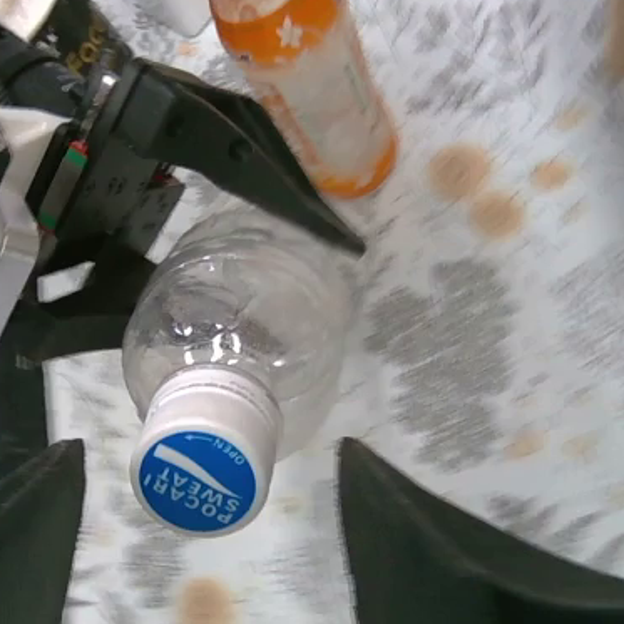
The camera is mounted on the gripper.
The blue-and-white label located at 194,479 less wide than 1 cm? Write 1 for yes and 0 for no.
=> 0
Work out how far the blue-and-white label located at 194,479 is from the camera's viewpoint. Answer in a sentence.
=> It's roughly 13.4 cm from the lens.
